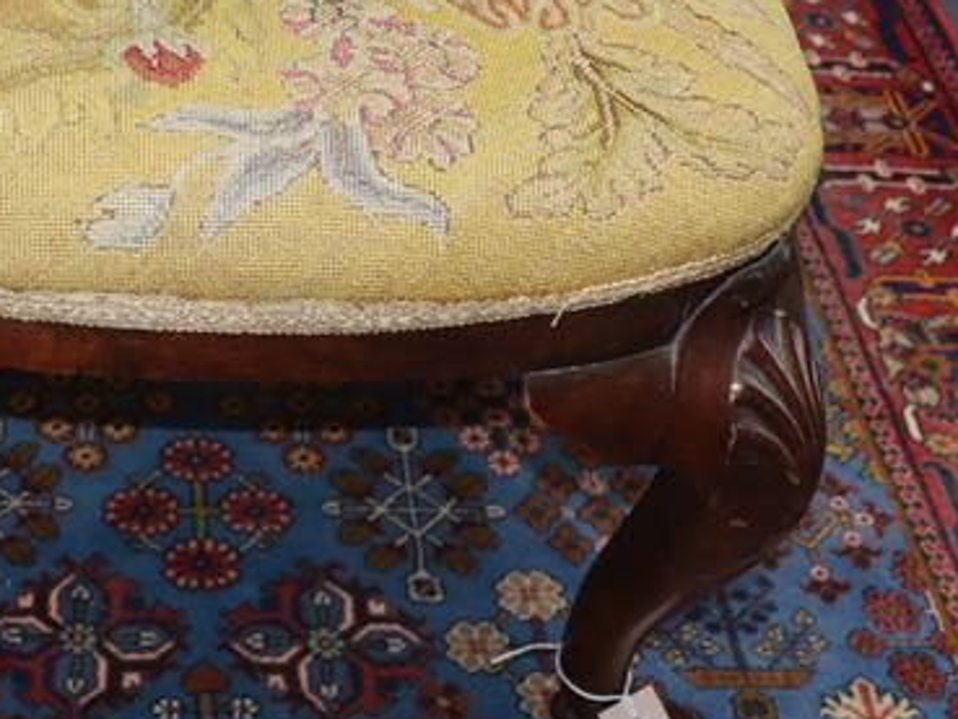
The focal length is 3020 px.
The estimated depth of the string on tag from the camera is 162 cm.
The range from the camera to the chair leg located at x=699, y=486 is 143 cm.
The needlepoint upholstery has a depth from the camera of 134 cm.
